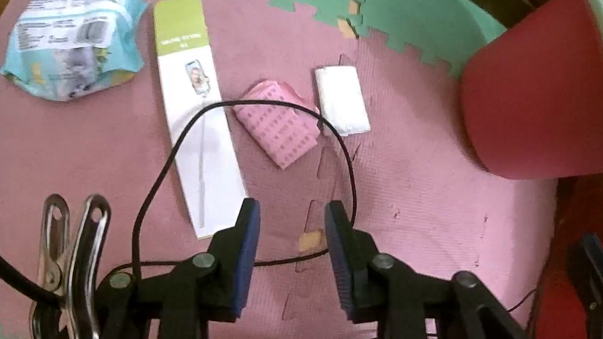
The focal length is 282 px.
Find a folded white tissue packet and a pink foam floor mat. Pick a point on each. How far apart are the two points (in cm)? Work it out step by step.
Folded white tissue packet: at (342, 99), depth ≈ 30.1 cm
Pink foam floor mat: at (414, 197), depth ≈ 30.7 cm
Difference in the image plane ≈ 14.7 cm
Depth difference = 30.7 − 30.1 = 0.6 cm
Distance = √(difference in the image plane² + depth difference²) = √(14.7² + 0.6²) = 14.7 cm
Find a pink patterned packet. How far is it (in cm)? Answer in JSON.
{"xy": [279, 124], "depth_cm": 28.4}
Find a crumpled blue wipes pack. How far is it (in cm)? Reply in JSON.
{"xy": [72, 38], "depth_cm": 20.8}
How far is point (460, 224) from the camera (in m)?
0.32
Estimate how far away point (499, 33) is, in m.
0.43
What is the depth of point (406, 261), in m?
0.29
